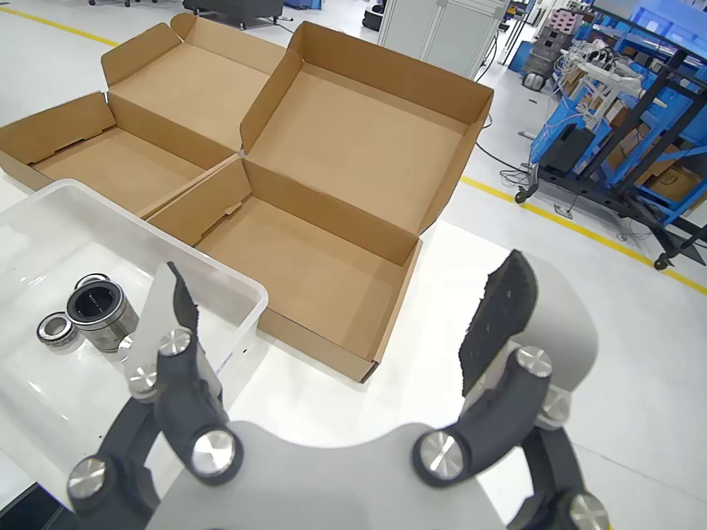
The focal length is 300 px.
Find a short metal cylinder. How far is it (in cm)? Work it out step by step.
Location: (99, 308)
Endpoints: (78, 288), (126, 335)
Span in the image = √((126 - 78)² + (335 - 288)²) = 67 px
Actual span ≈ 6.7 cm
Distance from the camera = focal length · actual span / span in the image = 300 · 6.7 / 67 = 30.0 cm
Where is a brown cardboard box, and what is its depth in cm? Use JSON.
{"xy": [76, 139], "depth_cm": 51.4}
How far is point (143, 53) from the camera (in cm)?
56.9
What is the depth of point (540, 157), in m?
2.077
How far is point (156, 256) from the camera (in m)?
0.359
